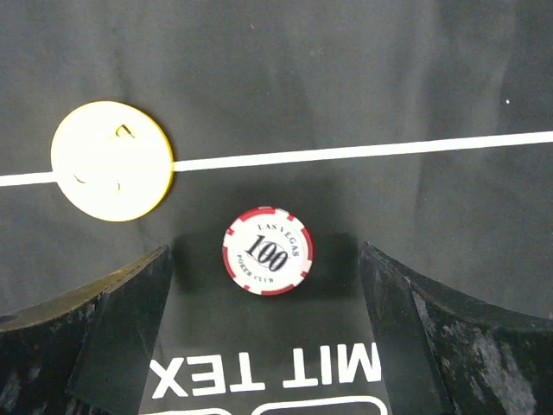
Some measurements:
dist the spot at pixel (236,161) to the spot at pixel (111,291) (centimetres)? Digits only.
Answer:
7.6
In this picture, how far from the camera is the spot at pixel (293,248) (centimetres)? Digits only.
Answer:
15.1
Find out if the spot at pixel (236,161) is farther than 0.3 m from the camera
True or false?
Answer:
false
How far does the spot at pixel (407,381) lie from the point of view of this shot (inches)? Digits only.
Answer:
3.8
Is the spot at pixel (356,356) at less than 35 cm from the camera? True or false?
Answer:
true
